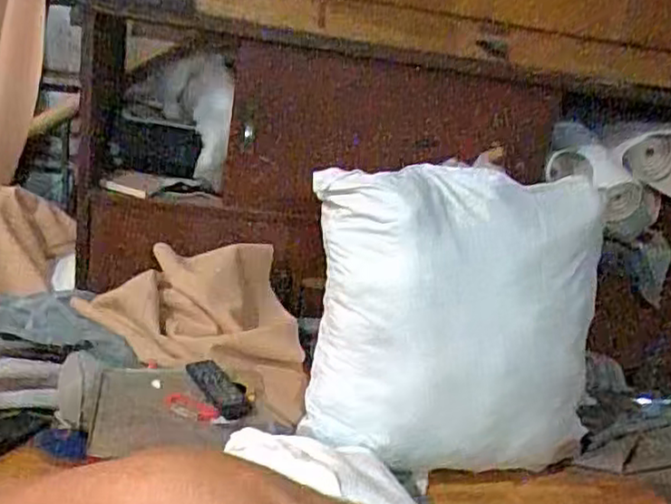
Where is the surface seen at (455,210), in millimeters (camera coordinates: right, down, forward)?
(201, -69, 1133)

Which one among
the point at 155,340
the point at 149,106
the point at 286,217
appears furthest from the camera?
the point at 149,106

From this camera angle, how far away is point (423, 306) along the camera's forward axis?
1.135 meters

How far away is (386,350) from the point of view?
116.1cm

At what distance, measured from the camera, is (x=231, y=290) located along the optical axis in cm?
132.9

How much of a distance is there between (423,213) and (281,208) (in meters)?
0.410

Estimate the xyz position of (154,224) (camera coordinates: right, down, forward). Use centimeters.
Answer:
(-43.8, -6.7, 164.0)

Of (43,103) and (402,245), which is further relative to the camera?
(43,103)

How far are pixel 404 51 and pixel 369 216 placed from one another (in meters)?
0.295

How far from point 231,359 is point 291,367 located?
11.1cm

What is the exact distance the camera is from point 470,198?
1164 millimetres

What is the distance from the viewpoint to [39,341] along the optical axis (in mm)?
1266

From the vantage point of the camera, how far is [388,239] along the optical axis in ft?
3.718

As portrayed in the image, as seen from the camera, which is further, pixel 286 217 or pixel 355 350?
pixel 286 217

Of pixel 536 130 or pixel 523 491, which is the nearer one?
pixel 523 491

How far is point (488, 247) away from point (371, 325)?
23.7cm

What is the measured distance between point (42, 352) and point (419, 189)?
751mm

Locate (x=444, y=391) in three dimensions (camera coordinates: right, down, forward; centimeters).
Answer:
(19.1, 24.4, 118.8)

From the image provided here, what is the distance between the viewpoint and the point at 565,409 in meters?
1.259

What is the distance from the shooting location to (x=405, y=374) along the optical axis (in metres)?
1.179

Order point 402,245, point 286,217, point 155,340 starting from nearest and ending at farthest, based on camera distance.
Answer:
point 402,245 < point 155,340 < point 286,217

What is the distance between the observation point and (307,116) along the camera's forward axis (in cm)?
110.9

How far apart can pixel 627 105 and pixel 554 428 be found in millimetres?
709
